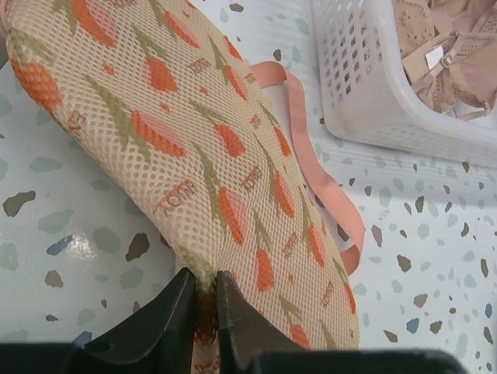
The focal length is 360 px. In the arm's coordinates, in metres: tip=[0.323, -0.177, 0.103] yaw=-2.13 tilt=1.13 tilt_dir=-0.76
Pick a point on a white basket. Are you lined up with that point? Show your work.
White basket: pixel (372, 107)
Going straight down, the gripper lands at: (206, 278)
Gap right in the picture ≈ 0.129 m
Gap up in the picture ≈ 0.124 m
Picture right, in the arm's axes = (cos(yaw), sin(yaw)) = (cos(-2.13), sin(-2.13)) = (-0.531, -0.848)
Picture up, in the arm's axes = (-sin(yaw), cos(yaw)) = (0.848, -0.531)
Move = gap right × picture right + gap up × picture up = 0.129 × (-0.531, -0.848) + 0.124 × (0.848, -0.531) = (0.037, -0.175) m
Target = tip + move = (0.323, -0.177) + (0.037, -0.175) = (0.360, -0.352) m
Length of the move = √(0.037² + (-0.175)²) = 0.179 m
Lined up (within 0.02 m)? 0.179 ≥ 0.02, so no
